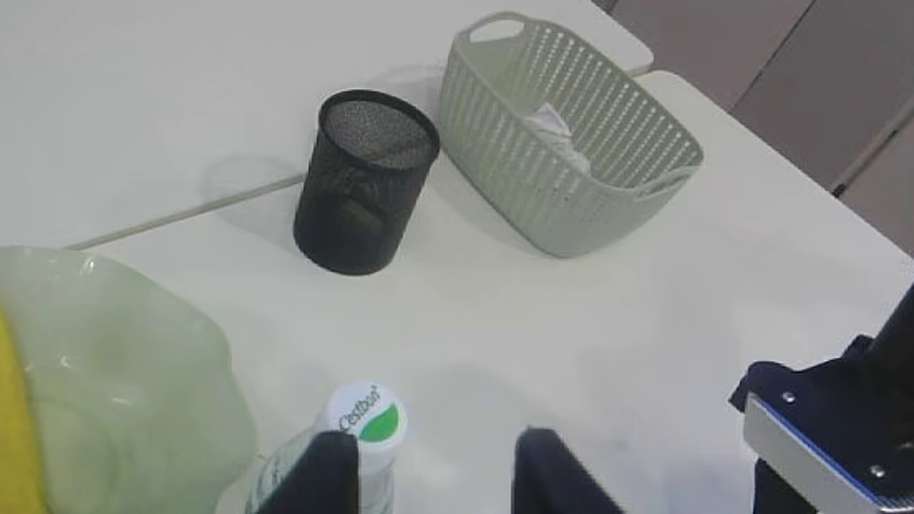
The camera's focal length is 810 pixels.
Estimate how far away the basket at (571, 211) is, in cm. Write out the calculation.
Real size ~ 21.7 cm
Opposite edges: (457, 35), (643, 221)
Apparent size = sqrt((643 - 457)**2 + (221 - 35)**2) = 263 px
Distance from the camera = focal length * real size / apparent size = 810 * 21.7 / 263 = 66.8 cm
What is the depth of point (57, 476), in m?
0.420
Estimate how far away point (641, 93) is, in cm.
71.5
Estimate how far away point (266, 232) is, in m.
0.589
